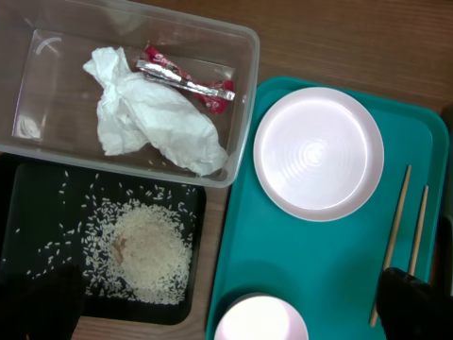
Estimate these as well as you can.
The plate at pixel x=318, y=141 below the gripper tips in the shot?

No.

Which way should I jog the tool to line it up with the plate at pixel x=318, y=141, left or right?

Right.

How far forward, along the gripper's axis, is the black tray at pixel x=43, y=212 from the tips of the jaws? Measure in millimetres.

Around 271 millimetres.

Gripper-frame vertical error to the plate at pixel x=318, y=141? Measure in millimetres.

Down 85 millimetres.

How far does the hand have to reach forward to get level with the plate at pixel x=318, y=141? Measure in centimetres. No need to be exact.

Around 35 centimetres.

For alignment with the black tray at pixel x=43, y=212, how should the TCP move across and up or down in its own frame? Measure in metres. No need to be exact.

Left 0.25 metres, then down 0.16 metres.

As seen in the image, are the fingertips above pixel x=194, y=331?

Yes.

